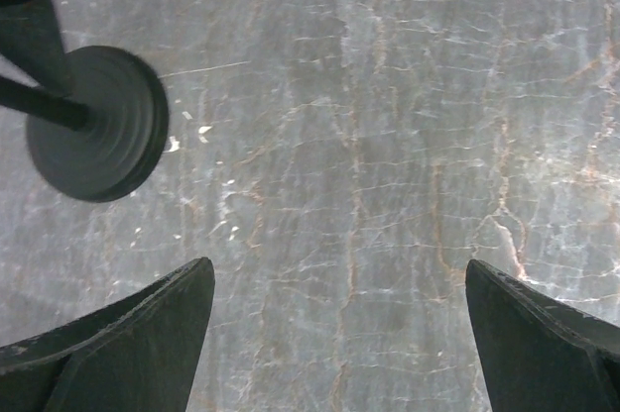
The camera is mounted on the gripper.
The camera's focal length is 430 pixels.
How far in the gripper's pointing direction does the black stand at (96, 109) lie beyond the fingertips in inches?
Answer: ~6.5 inches
Align with the black stand at (96, 109): left or right?
Answer: left
